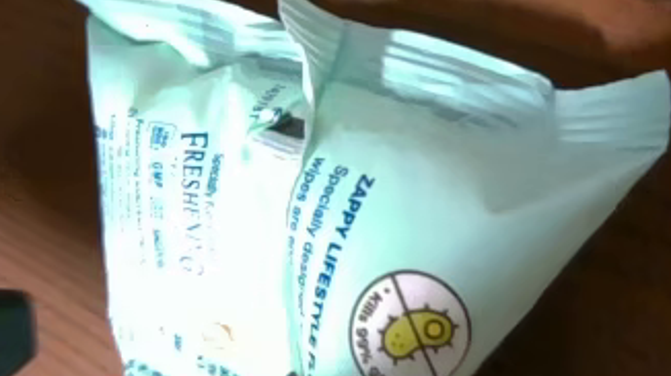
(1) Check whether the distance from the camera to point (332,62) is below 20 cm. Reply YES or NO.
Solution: YES.
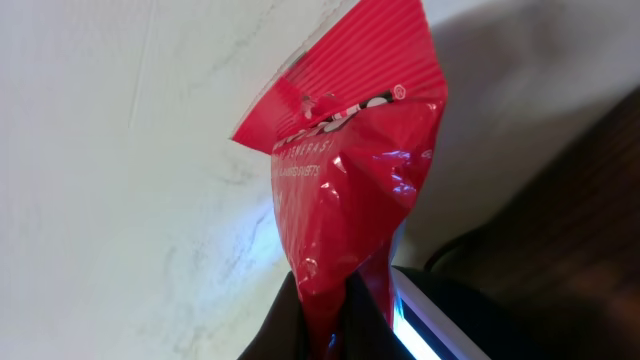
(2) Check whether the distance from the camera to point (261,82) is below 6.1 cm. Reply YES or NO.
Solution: NO.
